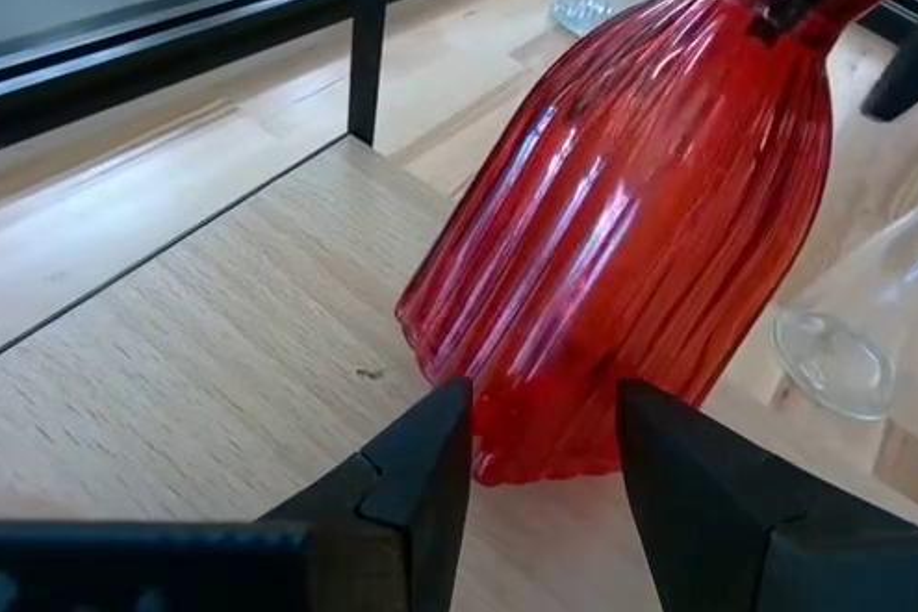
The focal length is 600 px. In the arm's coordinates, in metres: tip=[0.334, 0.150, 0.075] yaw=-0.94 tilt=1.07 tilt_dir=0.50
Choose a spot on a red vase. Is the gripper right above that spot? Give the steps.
Red vase: at (603, 267)
Spot straight below the gripper: (554, 404)
Error right in the picture: about 0.002 m
Error up in the picture: about 0.013 m
Picture right, in the arm's axes = (cos(yaw), sin(yaw)) = (cos(-0.94), sin(-0.94)) = (0.590, -0.808)
Picture up, in the arm's axes = (-sin(yaw), cos(yaw)) = (0.808, 0.590)
Move = error right * picture right + error up * picture up = 0.002 * (0.590, -0.808) + 0.013 * (0.808, 0.590) = (0.012, 0.006) m
Target = tip + move = (0.334, 0.150) + (0.012, 0.006) = (0.346, 0.156) m
Distance to move = sqrt(0.012^2 + 0.006^2) = 0.013 m
Lined up (within 0.02 m)? 0.013 < 0.02, so yes
